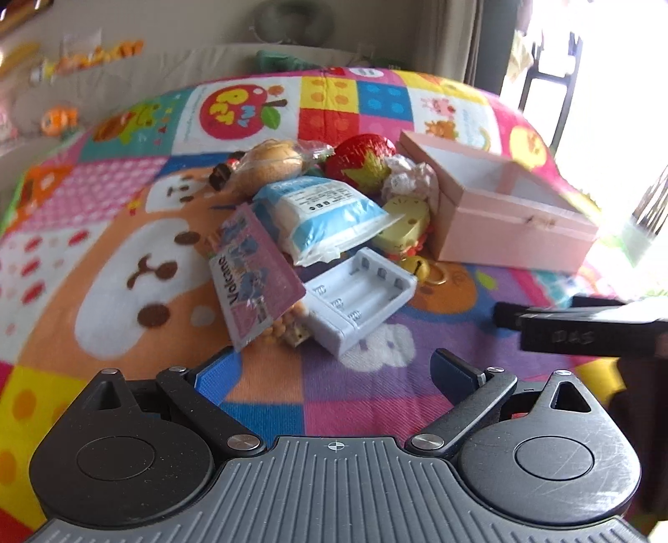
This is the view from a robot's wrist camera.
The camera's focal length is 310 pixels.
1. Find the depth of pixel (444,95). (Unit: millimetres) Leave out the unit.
524
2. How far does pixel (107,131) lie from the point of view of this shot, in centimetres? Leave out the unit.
40.1
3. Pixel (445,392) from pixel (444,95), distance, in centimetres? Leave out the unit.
60.5
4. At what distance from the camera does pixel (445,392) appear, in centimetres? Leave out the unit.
11.7
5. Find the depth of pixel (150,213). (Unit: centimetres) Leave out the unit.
26.9
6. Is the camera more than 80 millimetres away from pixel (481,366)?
Yes
